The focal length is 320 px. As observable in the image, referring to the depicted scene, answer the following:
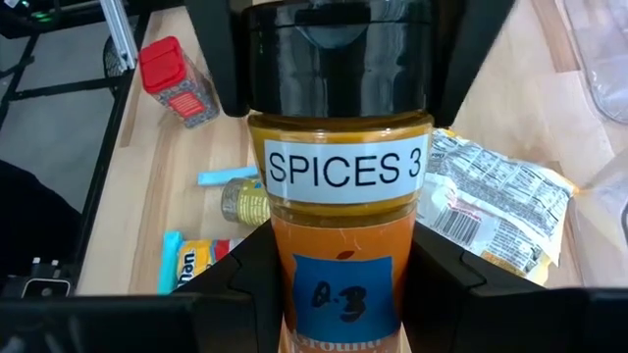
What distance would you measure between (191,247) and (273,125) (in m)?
0.273

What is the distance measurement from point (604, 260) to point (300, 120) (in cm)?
31.4

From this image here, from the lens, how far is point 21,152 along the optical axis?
1595mm

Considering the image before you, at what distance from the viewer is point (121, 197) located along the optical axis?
1.231 feet

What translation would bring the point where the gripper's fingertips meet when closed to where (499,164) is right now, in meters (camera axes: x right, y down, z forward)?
(0.144, -0.027, 0.152)

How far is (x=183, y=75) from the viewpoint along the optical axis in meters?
0.324

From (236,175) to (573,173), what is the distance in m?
0.322

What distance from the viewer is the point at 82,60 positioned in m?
1.777

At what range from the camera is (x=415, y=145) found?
0.064 metres

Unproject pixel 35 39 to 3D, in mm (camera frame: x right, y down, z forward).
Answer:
(-1697, -827, 1941)

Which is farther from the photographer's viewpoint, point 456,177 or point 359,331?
point 456,177

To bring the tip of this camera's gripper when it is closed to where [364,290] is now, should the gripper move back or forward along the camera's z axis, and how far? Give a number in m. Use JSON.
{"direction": "back", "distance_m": 0.038}

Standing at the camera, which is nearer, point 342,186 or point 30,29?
point 342,186

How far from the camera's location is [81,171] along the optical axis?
1.461 m

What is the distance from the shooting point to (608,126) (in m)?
0.291

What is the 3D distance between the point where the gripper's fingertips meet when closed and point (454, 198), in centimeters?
17.8

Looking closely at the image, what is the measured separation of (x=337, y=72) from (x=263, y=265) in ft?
0.140

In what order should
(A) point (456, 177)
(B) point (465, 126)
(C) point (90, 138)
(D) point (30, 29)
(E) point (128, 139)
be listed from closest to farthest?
(A) point (456, 177) < (B) point (465, 126) < (E) point (128, 139) < (D) point (30, 29) < (C) point (90, 138)

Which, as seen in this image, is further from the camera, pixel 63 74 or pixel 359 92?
pixel 63 74

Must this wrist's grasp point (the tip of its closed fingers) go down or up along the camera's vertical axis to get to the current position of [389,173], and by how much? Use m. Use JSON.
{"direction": "up", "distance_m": 0.019}

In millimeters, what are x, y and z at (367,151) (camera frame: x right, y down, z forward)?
(10, -4, 61)

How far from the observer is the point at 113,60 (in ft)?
3.318

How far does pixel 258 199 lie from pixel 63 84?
2015mm

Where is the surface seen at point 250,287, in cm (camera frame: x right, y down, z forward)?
(-1.2, 2.1, 6.0)

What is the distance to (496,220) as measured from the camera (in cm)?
24.3

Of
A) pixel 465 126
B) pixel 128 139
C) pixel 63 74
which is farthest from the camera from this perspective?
pixel 63 74

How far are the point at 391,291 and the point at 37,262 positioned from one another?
0.388 metres
